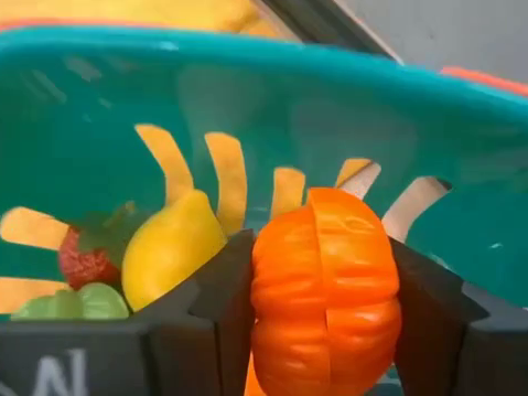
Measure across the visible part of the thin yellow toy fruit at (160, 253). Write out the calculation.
Real span ≈ 4.4 cm
Edge pixels: (123, 280), (214, 215)
Apparent span = sqrt((214 - 123)^2 + (280 - 215)^2) = 112 px
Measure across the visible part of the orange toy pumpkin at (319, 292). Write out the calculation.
Real span ≈ 3.2 cm
Edge pixels: (251, 292), (396, 292)
Apparent span = 396 - 251 = 145 px
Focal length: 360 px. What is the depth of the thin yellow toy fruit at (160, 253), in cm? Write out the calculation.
Distance = focal length * real span / apparent span = 360 * 4.4 / 112 = 14.1 cm
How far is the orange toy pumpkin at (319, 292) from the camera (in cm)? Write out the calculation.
Distance = focal length * real span / apparent span = 360 * 3.2 / 145 = 7.9 cm
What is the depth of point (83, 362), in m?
0.037
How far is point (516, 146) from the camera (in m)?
0.106
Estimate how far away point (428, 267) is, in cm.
8.0
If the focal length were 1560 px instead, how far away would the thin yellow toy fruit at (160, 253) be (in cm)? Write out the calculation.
Distance = focal length * real span / apparent span = 1560 * 4.4 / 112 = 61.3 cm
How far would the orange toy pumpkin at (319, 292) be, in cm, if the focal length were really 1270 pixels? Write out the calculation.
Distance = focal length * real span / apparent span = 1270 * 3.2 / 145 = 28.0 cm
